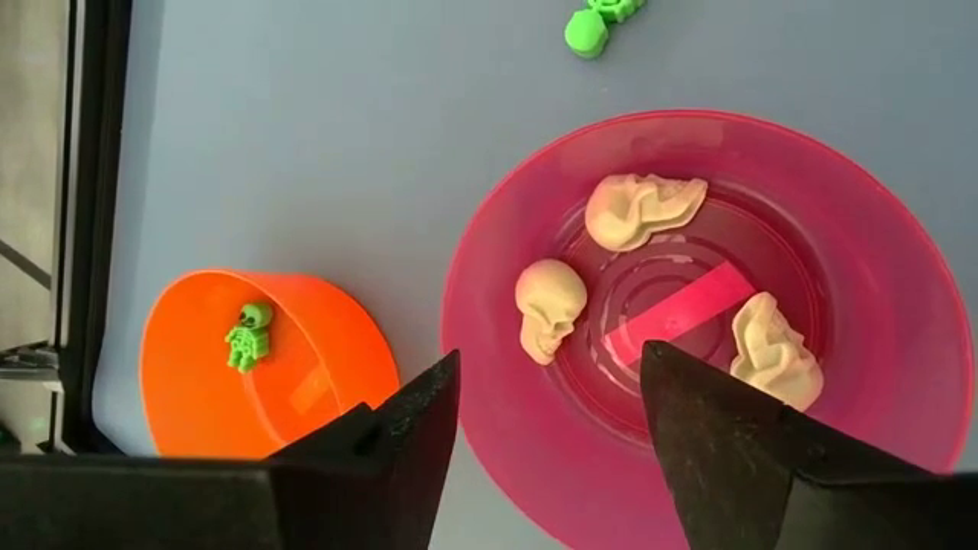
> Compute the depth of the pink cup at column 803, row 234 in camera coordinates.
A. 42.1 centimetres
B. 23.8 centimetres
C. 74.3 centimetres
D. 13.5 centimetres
D
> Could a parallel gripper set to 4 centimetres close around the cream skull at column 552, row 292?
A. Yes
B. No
A
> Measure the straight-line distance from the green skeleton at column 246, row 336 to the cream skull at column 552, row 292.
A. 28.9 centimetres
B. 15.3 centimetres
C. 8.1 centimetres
B
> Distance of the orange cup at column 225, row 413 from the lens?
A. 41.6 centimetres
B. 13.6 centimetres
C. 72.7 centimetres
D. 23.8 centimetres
D
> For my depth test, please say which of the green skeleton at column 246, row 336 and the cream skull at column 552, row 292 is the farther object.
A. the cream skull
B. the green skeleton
B
